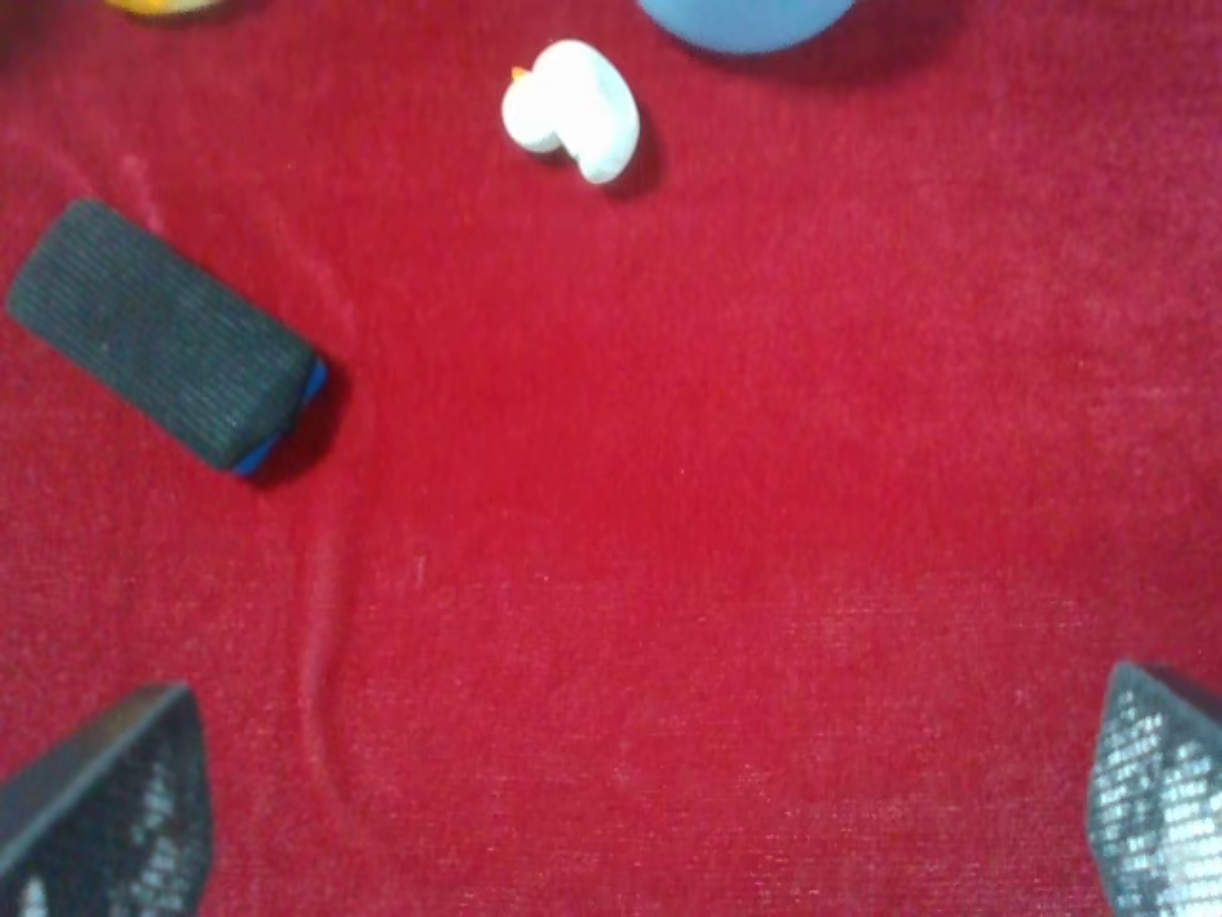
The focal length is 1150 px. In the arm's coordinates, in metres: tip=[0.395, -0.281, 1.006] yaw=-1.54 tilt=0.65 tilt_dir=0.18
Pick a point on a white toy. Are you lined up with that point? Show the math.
White toy: at (569, 104)
Where the gripper would land if it went straight down: (715, 761)
Error right in the image ≈ -0.046 m
Error up in the image ≈ 0.237 m
Image right, in the arm's axes = (cos(yaw), sin(yaw)) = (cos(-1.54), sin(-1.54)) = (0.031, -1.000)
Image up, in the arm's axes = (-sin(yaw), cos(yaw)) = (1.000, 0.031)
Move = error right × image right + error up × image up = -0.046 × (0.031, -1.000) + 0.237 × (1.000, 0.031) = (0.236, 0.053) m
Goal = tip + move = (0.395, -0.281) + (0.236, 0.053) = (0.631, -0.228) m
Length of the move = √(0.236² + 0.053²) = 0.242 m
Lined up (within 0.02 m)? 0.242 ≥ 0.02, so no
